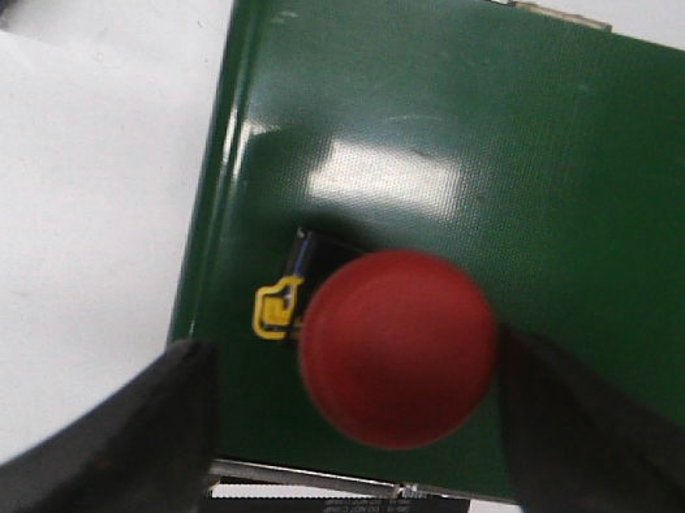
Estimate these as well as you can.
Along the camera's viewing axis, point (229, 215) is 18.8 cm out.
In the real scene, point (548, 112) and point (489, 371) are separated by 9.4 cm, point to point.
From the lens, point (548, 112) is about 19.2 cm away.
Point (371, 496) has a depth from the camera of 22.5 cm.
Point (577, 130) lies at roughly 19.4 cm from the camera.
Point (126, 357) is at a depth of 26.1 cm.
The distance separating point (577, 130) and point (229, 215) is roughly 10.9 cm.
